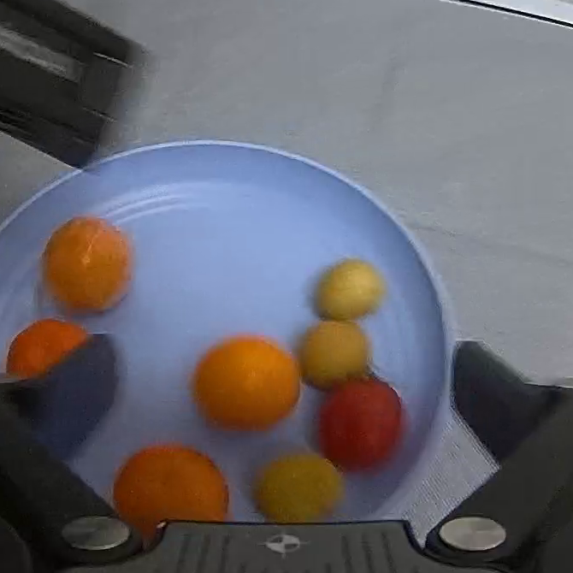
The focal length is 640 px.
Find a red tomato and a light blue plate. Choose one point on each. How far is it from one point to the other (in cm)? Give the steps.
Red tomato: at (361, 424), depth ~ 20.5 cm
Light blue plate: at (207, 180), depth ~ 29.0 cm
Gap across the image ~ 10.4 cm
Depth gap = 29.0 - 20.5 = 8.5 cm
Total distance = sqrt(gap across the image**2 + depth gap**2) = sqrt(10.4**2 + 8.5**2) = 13.4 cm
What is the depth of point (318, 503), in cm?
19.1
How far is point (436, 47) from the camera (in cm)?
38.7
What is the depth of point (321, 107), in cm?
35.0
